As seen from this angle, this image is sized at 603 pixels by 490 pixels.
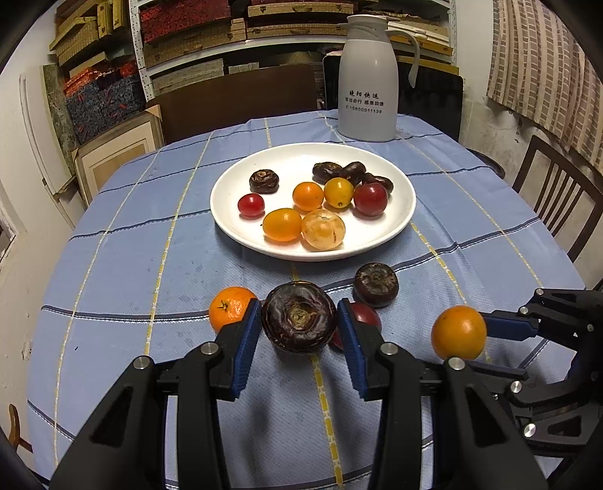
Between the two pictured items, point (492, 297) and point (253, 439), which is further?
point (492, 297)

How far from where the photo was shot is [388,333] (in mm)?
176

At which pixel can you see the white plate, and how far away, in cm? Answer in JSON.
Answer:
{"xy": [399, 222], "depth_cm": 22.6}

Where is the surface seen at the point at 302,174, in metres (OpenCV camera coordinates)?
(0.006, -0.112, 0.342)

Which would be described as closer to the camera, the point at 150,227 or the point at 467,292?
the point at 467,292

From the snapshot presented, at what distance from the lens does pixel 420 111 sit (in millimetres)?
1139

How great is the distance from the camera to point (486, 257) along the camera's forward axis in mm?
215

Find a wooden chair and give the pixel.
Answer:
(557, 196)

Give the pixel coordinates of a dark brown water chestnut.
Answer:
(299, 317)

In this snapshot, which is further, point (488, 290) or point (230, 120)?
point (230, 120)

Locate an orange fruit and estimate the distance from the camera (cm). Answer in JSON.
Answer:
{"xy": [231, 307], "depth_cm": 16.5}

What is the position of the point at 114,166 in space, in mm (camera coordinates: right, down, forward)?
(-1006, -443, 914)

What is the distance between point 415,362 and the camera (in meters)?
0.067

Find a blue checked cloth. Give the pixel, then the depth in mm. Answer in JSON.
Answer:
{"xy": [132, 245], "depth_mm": 273}

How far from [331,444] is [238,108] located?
4.132ft

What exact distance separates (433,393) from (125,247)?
37.5 centimetres

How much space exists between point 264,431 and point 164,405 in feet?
0.340

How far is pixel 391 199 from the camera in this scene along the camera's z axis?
28.3cm

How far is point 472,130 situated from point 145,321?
6.103 ft

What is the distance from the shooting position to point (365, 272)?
197 mm

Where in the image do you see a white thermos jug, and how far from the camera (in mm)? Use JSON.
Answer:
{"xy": [367, 81], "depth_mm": 359}

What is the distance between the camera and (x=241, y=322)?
0.097 metres

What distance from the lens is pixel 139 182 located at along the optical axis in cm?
41.4
